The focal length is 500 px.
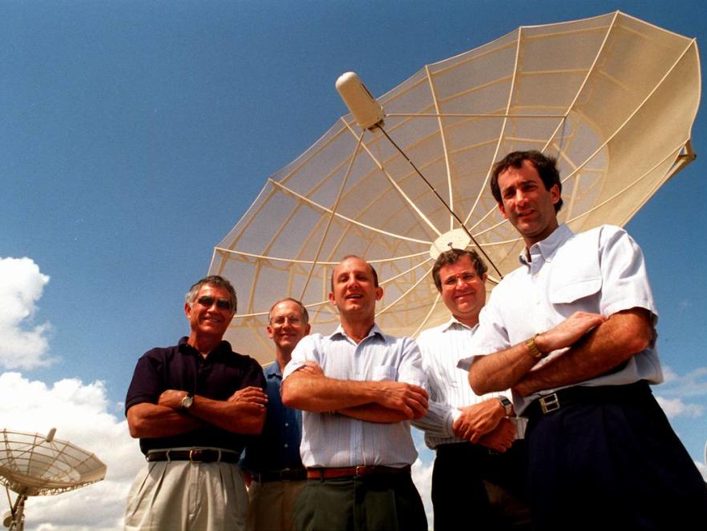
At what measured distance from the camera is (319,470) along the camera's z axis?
11.4 ft

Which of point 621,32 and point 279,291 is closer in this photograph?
point 621,32

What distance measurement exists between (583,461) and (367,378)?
1.70 m

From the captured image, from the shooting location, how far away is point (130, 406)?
432 cm

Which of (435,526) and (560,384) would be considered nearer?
(560,384)

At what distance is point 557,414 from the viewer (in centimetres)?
280

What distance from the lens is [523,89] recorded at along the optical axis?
11910mm

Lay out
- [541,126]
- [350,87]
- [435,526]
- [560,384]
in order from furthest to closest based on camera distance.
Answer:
[541,126] > [350,87] > [435,526] > [560,384]

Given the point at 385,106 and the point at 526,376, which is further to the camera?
the point at 385,106

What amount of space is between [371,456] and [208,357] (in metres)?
2.15

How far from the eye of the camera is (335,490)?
3.31 meters

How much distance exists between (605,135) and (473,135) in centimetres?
311

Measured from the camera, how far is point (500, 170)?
149 inches

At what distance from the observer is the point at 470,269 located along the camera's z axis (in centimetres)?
518

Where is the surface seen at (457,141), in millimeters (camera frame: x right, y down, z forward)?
(2728, -3248, 13296)

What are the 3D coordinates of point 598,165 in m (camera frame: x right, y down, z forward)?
(5.54, -2.27, 11.47)

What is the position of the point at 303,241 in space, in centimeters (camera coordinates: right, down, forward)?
(-138, -67, 1375)

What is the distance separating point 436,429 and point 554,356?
4.80 feet

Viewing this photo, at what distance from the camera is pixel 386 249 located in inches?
578

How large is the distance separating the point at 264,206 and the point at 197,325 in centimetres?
855

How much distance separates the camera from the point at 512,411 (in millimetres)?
3842

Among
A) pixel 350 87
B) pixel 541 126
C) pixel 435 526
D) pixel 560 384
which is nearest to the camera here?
pixel 560 384

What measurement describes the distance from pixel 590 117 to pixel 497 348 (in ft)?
32.4
